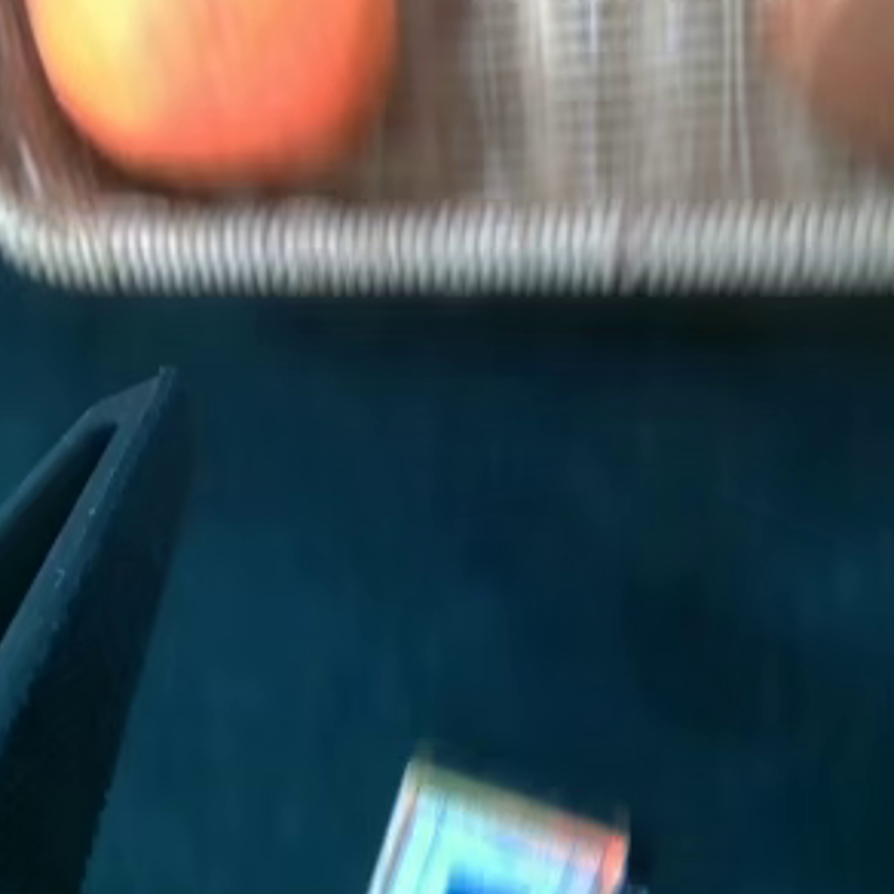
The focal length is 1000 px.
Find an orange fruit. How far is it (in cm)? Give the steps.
Location: (209, 7)
Edges: (38, 45), (393, 45)
Size in the image = 393 - 38 = 355 px
True size: about 6.9 cm
Depth = focal length * true size / size in the image = 1000 * 6.9 / 355 = 19.4 cm
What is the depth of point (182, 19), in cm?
18.2
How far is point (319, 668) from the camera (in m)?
0.282
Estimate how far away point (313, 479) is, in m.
0.273
